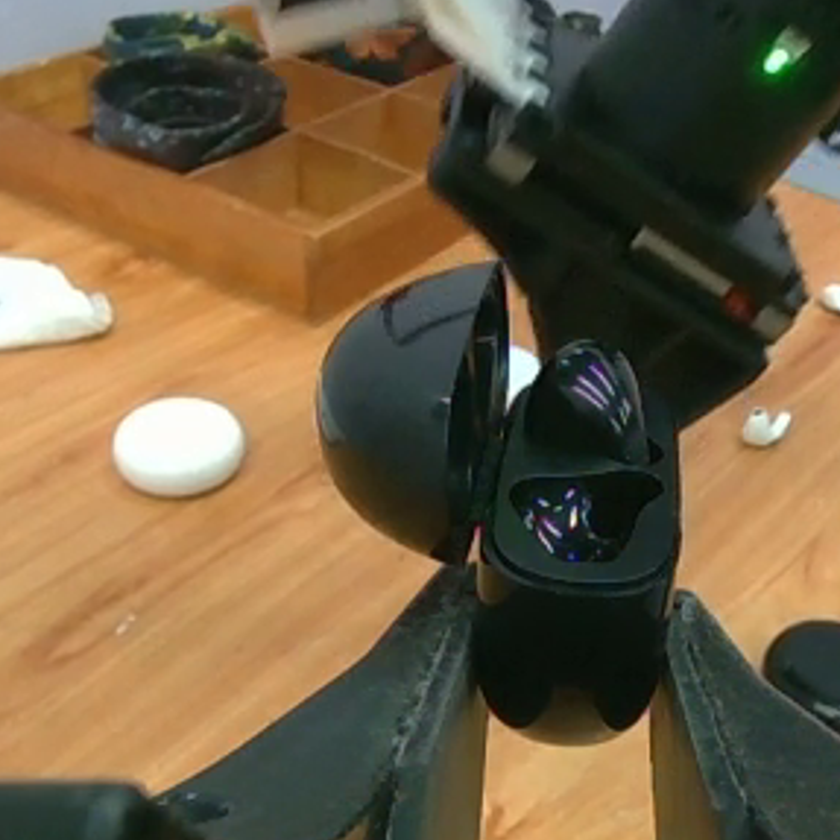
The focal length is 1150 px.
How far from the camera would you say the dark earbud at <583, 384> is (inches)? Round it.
5 in

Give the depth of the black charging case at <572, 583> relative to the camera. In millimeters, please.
107 mm

